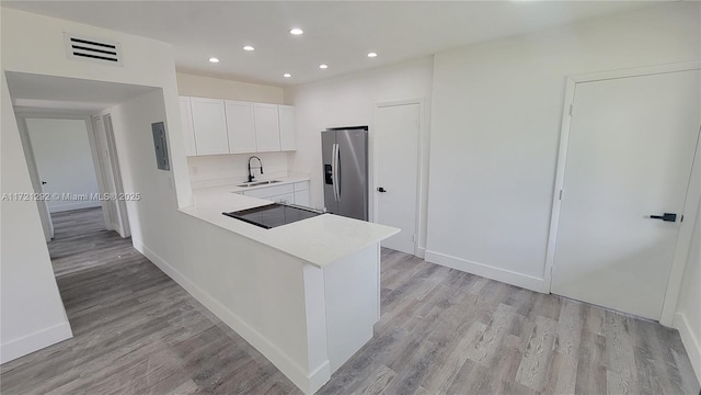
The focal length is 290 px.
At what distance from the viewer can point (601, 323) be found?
8.01 feet

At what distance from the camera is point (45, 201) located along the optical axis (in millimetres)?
4488

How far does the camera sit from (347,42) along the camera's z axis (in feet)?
9.17

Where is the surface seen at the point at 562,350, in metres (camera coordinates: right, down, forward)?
(1.59, 1.15, 2.14)

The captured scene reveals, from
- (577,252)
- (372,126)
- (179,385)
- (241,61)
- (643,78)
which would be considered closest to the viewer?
(179,385)

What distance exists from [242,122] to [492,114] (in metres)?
3.43

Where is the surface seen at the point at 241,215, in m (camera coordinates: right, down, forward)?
(-0.98, 0.16, 2.57)

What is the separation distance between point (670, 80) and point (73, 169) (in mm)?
10477

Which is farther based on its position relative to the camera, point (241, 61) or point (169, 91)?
point (241, 61)

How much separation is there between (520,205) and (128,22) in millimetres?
3821

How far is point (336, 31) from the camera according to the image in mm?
2502

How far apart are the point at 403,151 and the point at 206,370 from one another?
307cm

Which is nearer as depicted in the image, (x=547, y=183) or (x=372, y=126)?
(x=547, y=183)

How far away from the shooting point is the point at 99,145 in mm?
4797

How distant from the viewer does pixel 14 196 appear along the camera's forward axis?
2031mm

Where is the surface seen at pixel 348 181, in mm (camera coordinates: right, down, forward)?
(-25, -240, 4312)

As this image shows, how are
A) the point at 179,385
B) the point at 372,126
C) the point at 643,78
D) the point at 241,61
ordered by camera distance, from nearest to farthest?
1. the point at 179,385
2. the point at 643,78
3. the point at 241,61
4. the point at 372,126

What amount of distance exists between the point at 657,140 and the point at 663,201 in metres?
0.48

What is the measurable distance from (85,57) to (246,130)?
2.22 m

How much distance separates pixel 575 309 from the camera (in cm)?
264

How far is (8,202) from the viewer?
202 centimetres

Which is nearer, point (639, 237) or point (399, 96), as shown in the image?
point (639, 237)

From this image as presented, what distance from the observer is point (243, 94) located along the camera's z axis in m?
4.64
